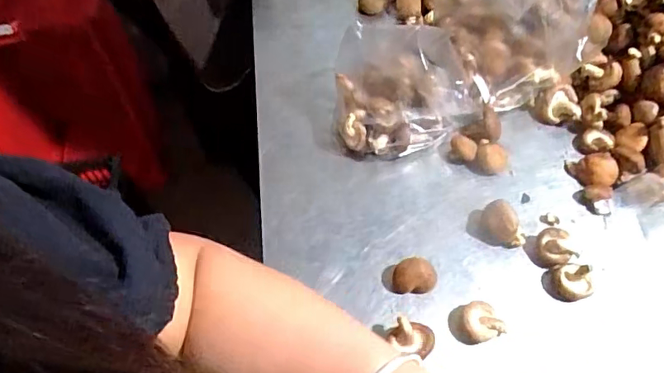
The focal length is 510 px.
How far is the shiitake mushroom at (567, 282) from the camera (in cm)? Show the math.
Opposite edges: (542, 282), (593, 282)
Real size ≈ 5.7 cm
Size in the image = 593 - 542 = 51 px
Depth = focal length * real size / size in the image = 510 * 5.7 / 51 = 57.0 cm
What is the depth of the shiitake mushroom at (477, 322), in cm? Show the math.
Opposite edges: (455, 337), (502, 320)
Real size ≈ 5.6 cm
Size in the image = sqrt((502 - 455)^2 + (337 - 320)^2) = 50 px
Depth = focal length * real size / size in the image = 510 * 5.6 / 50 = 57.1 cm
